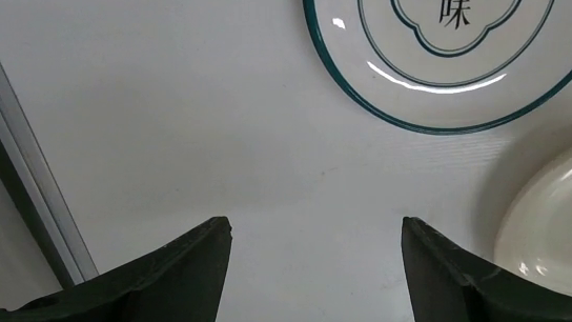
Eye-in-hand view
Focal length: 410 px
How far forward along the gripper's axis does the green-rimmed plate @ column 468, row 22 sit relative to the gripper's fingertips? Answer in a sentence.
The fingertips would draw even with the green-rimmed plate @ column 468, row 22 after a forward move of 0.150m.

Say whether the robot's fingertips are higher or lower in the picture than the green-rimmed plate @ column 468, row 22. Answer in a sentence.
The robot's fingertips are lower in the picture.

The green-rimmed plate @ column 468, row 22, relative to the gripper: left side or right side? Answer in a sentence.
Relative to the end effector, the green-rimmed plate @ column 468, row 22 falls on the right.

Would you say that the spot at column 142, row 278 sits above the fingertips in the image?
No.

